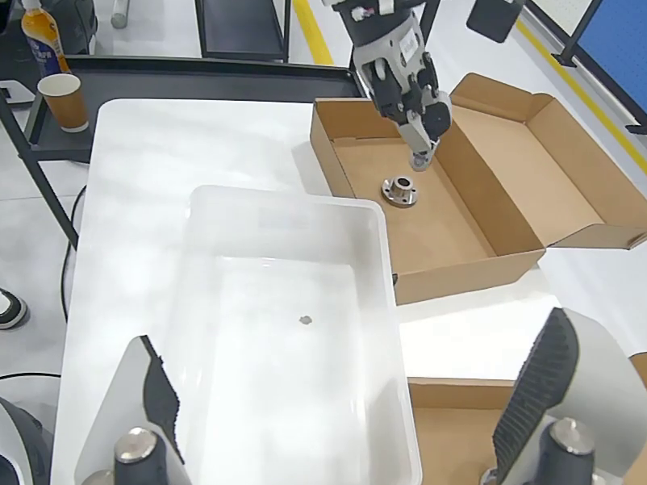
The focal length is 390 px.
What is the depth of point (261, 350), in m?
0.400
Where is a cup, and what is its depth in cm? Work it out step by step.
Position in the image: (64, 97)
Edge pixels: (57, 74), (69, 132)
Size in pixels = sqrt((69 - 57)^2 + (132 - 74)^2) = 59 px
True size: about 11.7 cm
Distance = focal length * true size / size in pixels = 390 * 11.7 / 59 = 77.3 cm
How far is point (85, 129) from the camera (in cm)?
80.8
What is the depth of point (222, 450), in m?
0.343
